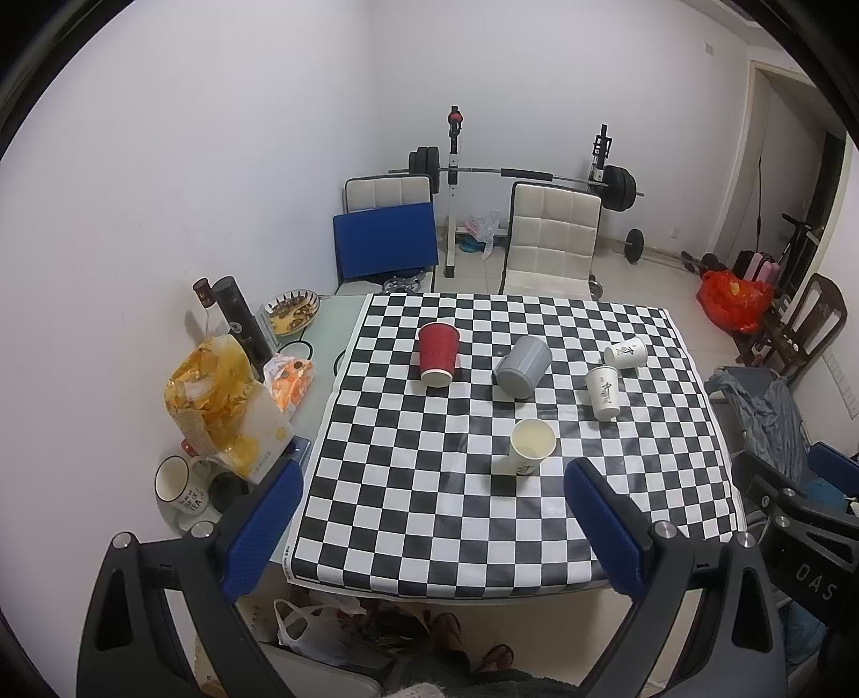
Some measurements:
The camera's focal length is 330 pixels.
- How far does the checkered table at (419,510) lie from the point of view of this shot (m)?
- 0.510 m
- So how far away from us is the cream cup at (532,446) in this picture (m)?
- 0.490 m
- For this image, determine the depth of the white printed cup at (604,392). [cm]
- 57.7 cm
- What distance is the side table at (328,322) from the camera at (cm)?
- 82.6 cm
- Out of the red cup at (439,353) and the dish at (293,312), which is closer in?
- the red cup
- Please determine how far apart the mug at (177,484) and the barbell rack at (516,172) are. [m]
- 2.219 m
